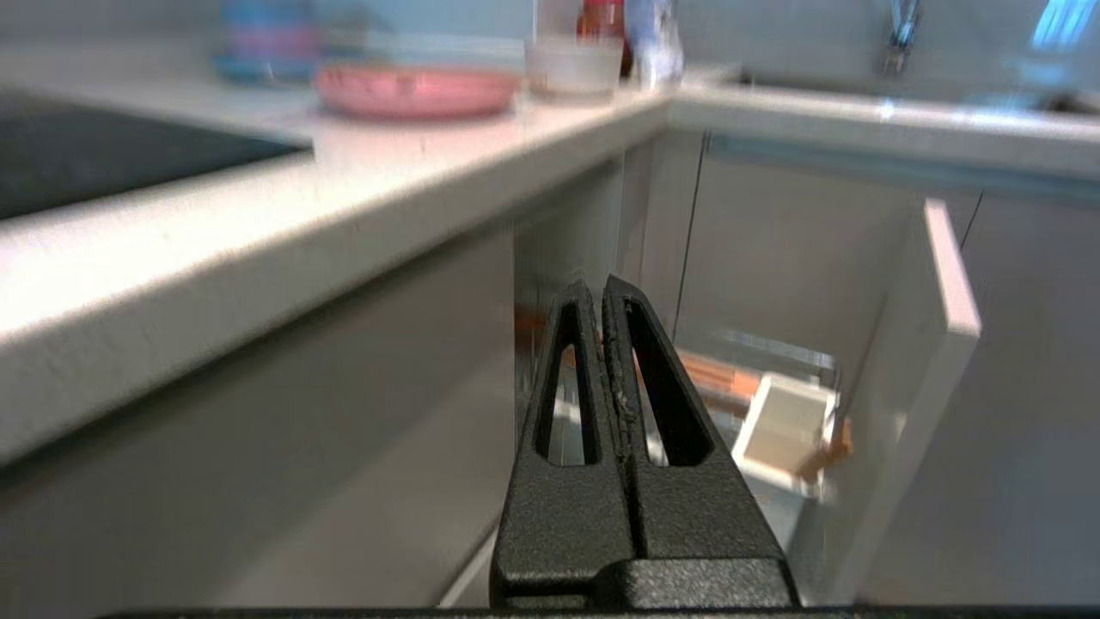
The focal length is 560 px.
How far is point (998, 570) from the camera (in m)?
0.787
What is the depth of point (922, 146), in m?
0.593
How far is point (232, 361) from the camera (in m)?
0.281
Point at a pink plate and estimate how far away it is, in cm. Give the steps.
Pixel: (364, 95)
Edge pixels: (317, 88), (510, 98)
Size in the image = √((510 − 317)² + (98 − 88)²) = 193 px
Real size ≈ 17.1 cm
Depth = focal length × real size / size in the image = 560 × 17.1 / 193 = 49.6 cm
